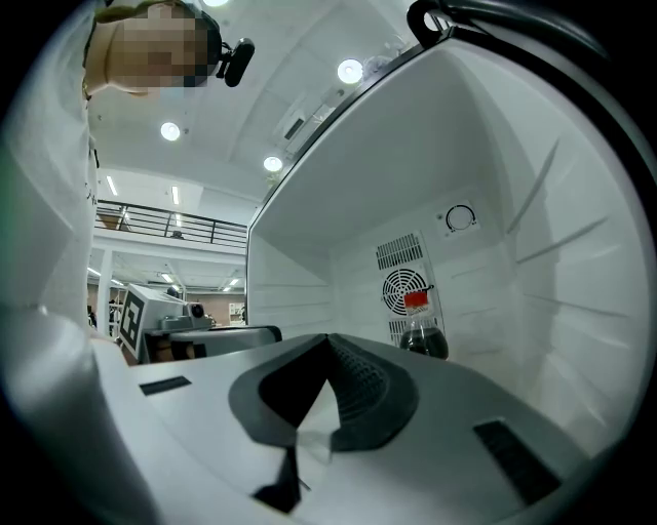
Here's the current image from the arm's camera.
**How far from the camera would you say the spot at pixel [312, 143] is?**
14.1 centimeters

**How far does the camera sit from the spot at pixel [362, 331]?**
31.4 centimeters

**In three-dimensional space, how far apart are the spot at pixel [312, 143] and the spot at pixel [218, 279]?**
627.4 centimeters

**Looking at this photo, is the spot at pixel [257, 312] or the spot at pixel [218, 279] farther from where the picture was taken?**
the spot at pixel [218, 279]

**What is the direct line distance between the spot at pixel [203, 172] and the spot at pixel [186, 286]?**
418.8 centimeters

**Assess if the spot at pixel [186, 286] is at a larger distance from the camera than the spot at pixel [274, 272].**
yes

